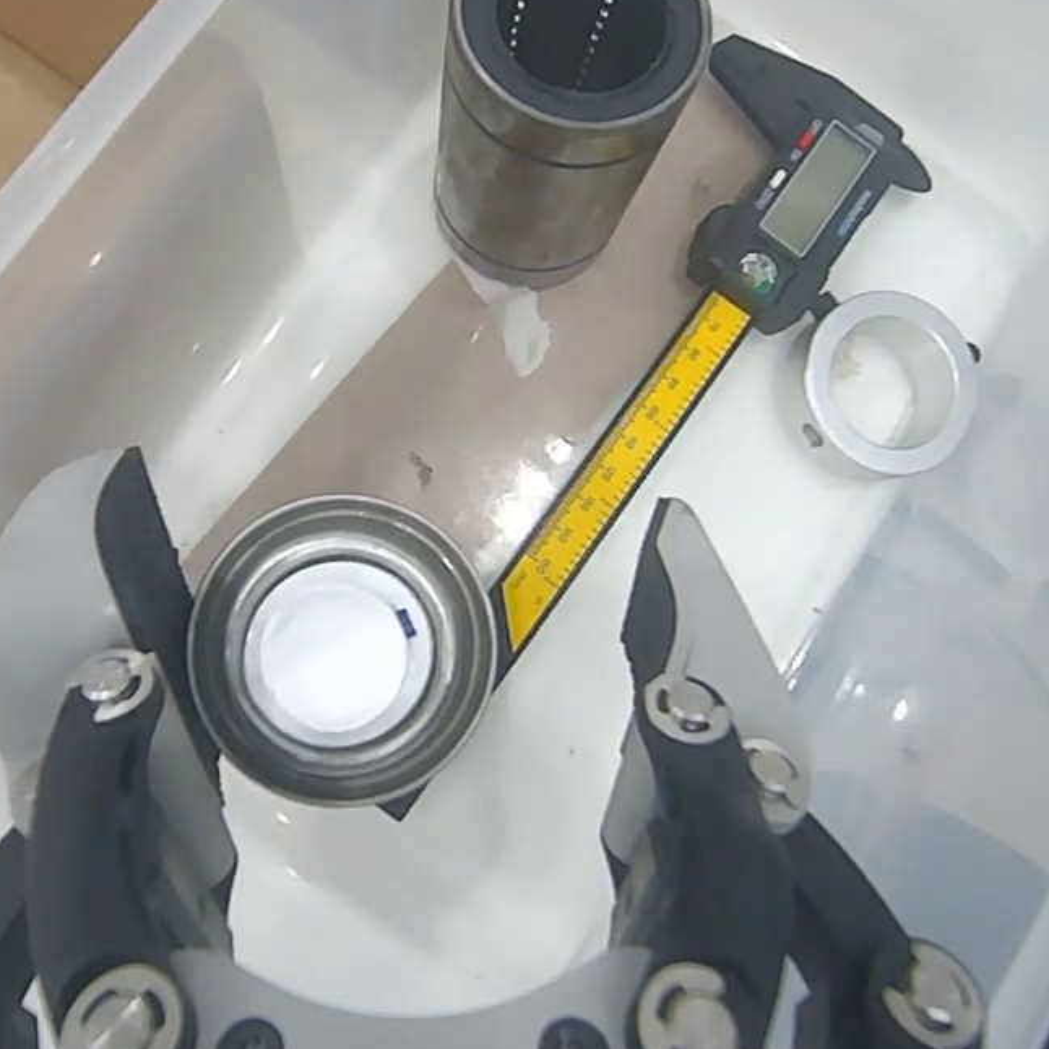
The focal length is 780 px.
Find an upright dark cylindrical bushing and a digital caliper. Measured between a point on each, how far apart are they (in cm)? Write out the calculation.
Upright dark cylindrical bushing: at (565, 103), depth ≈ 14.5 cm
Digital caliper: at (801, 202), depth ≈ 20.4 cm
Offset in the image plane ≈ 7.5 cm
Depth offset = 20.4 − 14.5 = 5.9 cm
Total distance = √(offset in the image plane² + depth offset²) = √(7.5² + 5.9²) = 9.5 cm
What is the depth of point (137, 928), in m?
0.069
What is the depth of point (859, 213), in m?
0.206
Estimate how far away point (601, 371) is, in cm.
21.2
